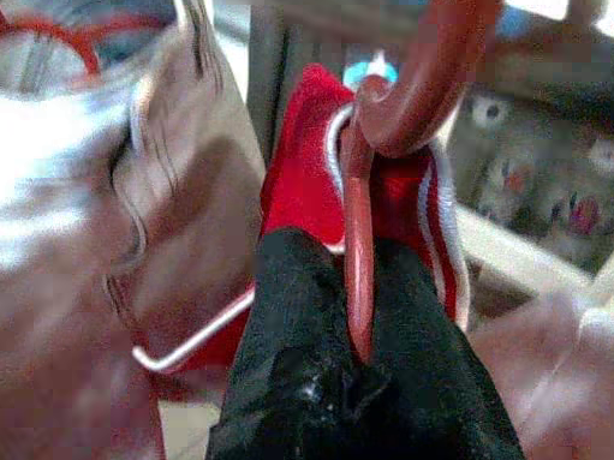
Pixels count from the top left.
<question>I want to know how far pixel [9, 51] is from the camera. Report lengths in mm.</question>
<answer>242 millimeters.</answer>
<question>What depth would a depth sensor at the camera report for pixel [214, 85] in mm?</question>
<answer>235 millimeters.</answer>
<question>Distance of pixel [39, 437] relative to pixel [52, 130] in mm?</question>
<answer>157 millimeters.</answer>
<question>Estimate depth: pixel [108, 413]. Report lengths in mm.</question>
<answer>280 millimeters.</answer>
